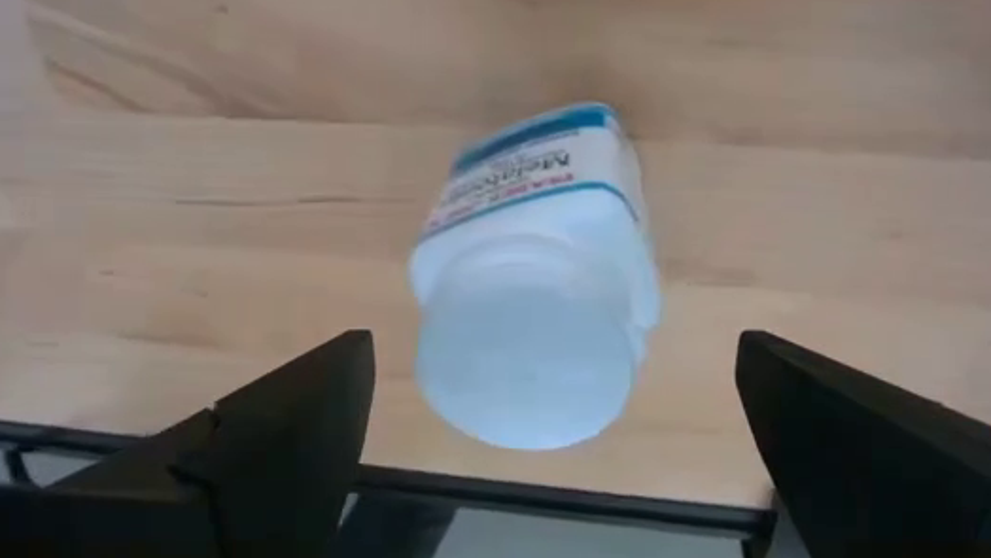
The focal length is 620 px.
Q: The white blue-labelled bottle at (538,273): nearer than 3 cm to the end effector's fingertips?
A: yep
